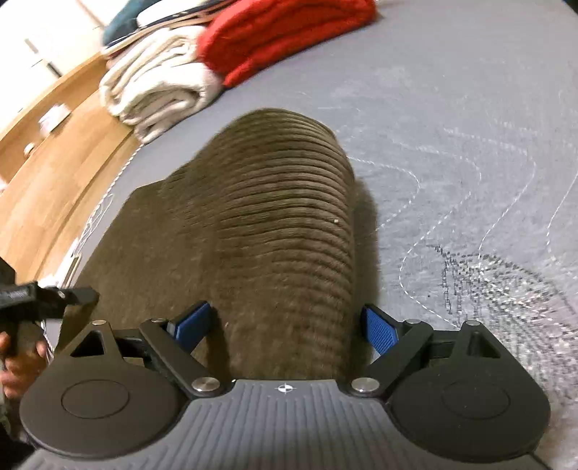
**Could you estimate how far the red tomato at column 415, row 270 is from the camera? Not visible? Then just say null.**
null

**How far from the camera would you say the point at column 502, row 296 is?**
Close to 124 millimetres.

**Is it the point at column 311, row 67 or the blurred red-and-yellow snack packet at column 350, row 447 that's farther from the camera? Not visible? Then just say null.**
null

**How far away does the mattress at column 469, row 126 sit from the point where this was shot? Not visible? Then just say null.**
Estimated at 224 millimetres.

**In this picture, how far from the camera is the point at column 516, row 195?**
Its depth is about 152 millimetres.

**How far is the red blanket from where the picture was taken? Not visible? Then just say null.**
Close to 688 millimetres.

